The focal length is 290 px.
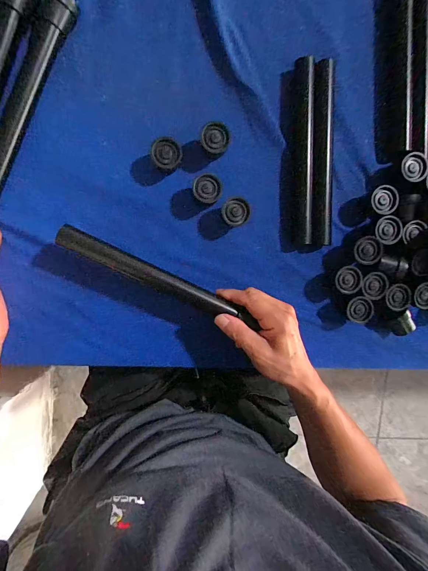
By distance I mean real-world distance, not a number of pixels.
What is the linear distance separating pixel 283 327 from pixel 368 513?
0.813ft

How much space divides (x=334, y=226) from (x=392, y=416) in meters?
1.209

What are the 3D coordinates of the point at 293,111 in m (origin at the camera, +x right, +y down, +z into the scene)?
(0.098, -0.214, 0.355)

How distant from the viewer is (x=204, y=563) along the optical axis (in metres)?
0.208

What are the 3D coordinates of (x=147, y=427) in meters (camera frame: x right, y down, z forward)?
(-0.090, 0.192, 0.389)

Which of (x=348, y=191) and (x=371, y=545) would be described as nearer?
(x=371, y=545)

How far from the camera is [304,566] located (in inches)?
8.96

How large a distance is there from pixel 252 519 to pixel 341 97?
46.4 cm

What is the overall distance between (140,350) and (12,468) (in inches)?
31.82

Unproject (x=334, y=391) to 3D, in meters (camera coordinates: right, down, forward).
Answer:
(0.507, 0.445, 1.214)

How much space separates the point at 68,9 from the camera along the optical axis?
0.311 m

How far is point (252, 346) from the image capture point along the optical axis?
320mm

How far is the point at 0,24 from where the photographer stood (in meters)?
0.308

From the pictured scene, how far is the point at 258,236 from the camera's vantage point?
0.381 meters

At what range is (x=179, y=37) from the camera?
0.349 metres

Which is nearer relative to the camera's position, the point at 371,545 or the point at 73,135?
the point at 371,545

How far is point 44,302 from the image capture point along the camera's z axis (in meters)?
0.364

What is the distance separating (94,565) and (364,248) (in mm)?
395

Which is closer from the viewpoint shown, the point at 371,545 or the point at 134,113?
the point at 371,545

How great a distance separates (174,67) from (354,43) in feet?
0.730

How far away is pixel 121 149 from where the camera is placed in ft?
1.163
